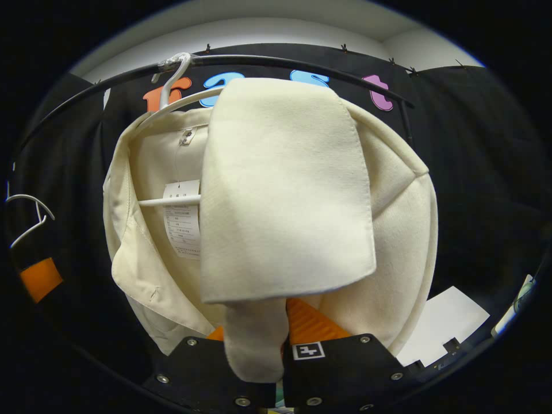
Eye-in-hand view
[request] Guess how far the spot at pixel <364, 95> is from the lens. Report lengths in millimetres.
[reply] 741 mm
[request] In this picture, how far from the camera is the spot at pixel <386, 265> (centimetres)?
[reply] 8.3 cm
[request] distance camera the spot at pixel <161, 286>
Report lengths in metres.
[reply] 0.135 m
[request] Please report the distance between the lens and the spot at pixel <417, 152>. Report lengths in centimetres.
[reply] 82.9 cm
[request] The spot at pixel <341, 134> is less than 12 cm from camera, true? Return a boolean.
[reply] true
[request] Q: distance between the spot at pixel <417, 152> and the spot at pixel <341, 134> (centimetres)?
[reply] 118.8 cm
